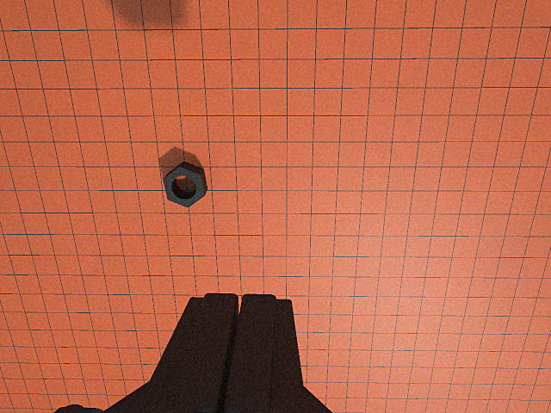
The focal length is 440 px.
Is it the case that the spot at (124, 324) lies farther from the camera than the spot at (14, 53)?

Yes

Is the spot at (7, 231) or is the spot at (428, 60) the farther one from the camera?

The spot at (7, 231)

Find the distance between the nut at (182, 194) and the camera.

0.189 meters

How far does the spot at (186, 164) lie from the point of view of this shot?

0.185 meters

